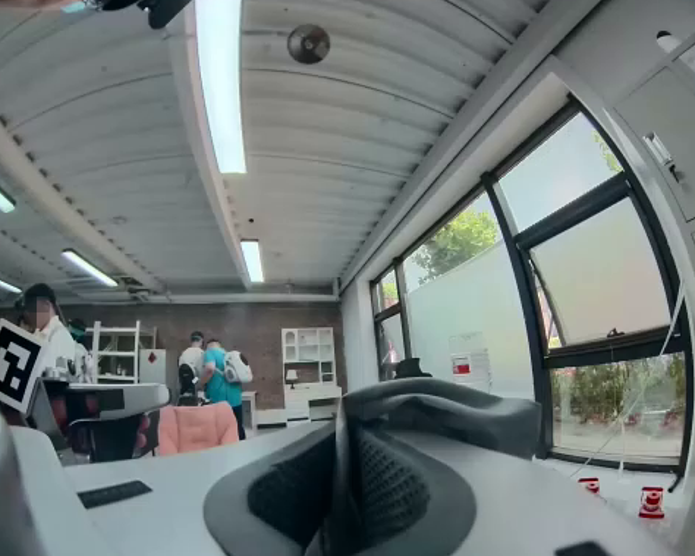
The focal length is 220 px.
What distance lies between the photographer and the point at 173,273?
383.6 centimetres

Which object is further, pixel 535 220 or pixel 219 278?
pixel 219 278

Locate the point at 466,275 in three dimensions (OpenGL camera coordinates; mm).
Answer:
(1228, 54, -2136)

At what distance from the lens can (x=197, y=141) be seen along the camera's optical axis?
1.40 m

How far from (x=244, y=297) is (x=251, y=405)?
2258 mm

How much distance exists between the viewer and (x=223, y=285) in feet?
15.14

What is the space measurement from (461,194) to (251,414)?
4.84m

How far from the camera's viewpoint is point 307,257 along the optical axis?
12.841 ft

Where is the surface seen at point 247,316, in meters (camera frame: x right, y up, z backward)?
(-2.238, -0.808, -4.622)

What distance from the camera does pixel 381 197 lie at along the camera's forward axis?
2.65m

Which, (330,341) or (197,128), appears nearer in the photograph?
(197,128)

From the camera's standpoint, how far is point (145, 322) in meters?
3.90

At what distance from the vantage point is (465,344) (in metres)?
1.32

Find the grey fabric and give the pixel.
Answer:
(459, 412)

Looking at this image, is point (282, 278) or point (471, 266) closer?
point (471, 266)

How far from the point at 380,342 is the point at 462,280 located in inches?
86.10

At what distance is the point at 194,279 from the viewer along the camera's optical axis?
165.53 inches

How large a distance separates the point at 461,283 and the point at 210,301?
15.478 feet
